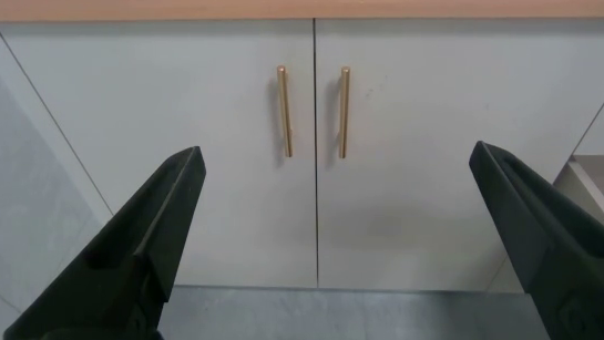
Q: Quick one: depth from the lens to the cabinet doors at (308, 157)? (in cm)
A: 57.1 centimetres
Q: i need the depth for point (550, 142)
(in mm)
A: 528 millimetres
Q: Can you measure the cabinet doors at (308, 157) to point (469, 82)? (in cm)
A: 25.3 centimetres
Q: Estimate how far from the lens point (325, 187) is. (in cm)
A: 61.6 centimetres
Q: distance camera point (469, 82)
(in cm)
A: 46.2 centimetres
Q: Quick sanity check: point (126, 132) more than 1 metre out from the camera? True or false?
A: False
